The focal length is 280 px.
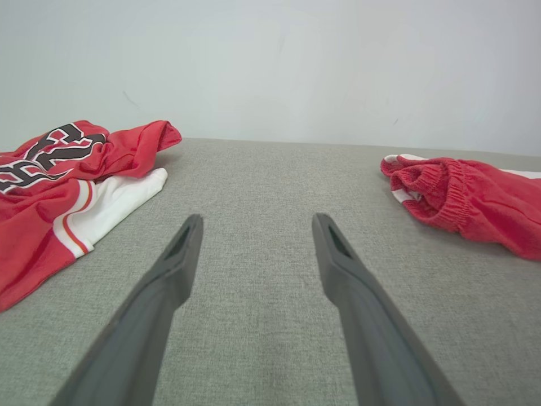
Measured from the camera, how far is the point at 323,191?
0.952ft

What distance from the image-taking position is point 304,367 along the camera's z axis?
0.521 ft

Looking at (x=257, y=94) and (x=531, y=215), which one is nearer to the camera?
(x=531, y=215)

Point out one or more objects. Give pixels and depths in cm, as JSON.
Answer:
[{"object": "shorts", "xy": [502, 208], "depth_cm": 22.3}]

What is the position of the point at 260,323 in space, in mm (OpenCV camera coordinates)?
(-7, 75, 175)

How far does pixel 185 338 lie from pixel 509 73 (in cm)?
72.4

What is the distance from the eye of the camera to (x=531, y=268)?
0.737ft

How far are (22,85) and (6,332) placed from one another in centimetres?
59.0

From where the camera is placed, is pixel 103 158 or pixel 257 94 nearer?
pixel 103 158

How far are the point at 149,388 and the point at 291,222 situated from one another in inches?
7.54

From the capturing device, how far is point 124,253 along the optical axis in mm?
209

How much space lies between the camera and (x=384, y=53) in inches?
20.25

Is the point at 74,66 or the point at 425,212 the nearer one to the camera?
the point at 425,212

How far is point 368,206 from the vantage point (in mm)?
274

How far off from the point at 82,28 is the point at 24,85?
18.2 cm

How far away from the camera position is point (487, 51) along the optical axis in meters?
0.519

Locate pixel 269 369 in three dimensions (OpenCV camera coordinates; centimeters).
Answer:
(-0.1, 9.3, 15.7)

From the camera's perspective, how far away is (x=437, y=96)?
56.2 centimetres
